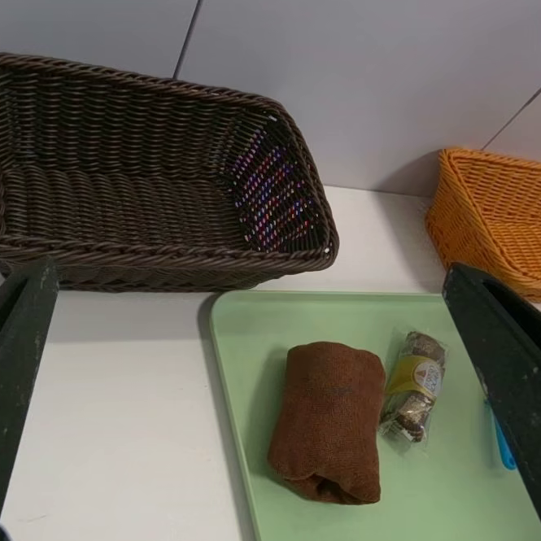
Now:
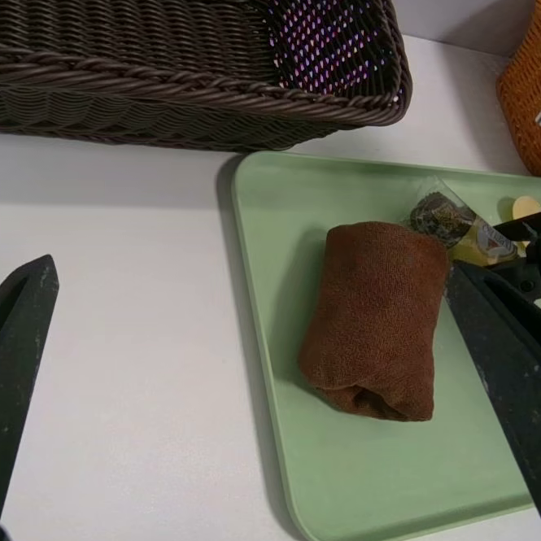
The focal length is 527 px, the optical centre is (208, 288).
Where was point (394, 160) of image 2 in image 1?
[341, 289]
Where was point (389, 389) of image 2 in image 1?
[341, 476]
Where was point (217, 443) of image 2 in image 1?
[206, 530]
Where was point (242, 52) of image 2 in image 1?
[214, 215]
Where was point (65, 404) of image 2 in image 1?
[82, 501]
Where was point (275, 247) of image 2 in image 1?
[246, 366]
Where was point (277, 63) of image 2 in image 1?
[242, 220]
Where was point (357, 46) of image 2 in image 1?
[298, 210]
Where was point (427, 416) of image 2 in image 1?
[375, 498]
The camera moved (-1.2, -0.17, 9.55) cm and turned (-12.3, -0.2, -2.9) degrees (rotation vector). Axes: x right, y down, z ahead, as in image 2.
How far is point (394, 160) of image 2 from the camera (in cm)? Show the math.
Same point in image 1: (341, 289)
Lens distortion: small
With the camera's turn undone = (341, 289) rotated by (12.3, 0.2, 2.9) degrees = (349, 181)
Parallax in x = 349 − 394 = -45 px
Pixels from centre = 349 − 208 = 141 px
Depth = (focal length × move right − pixels from centre × move ahead) ÷ parallax = (527 × (-1.2) − 141 × 9.55) ÷ (-45) = (-632.4 − 1346.55) ÷ (-45) = -1978.95 ÷ (-45) = 44.0 cm
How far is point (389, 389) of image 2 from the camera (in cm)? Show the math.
Same point in image 1: (341, 476)
Lens distortion: small
With the camera's turn undone = (341, 476) rotated by (12.3, 0.2, 2.9) degrees = (330, 362)
Parallax in x = 330 − 389 = -59 px
Pixels from centre = 330 − 208 = 122 px
Depth = (focal length × move right − pixels from centre × move ahead) ÷ parallax = (527 × (-1.2) − 122 × 9.55) ÷ (-59) = (-632.4 − 1165.1) ÷ (-59) = -1797.5 ÷ (-59) = 30.5 cm
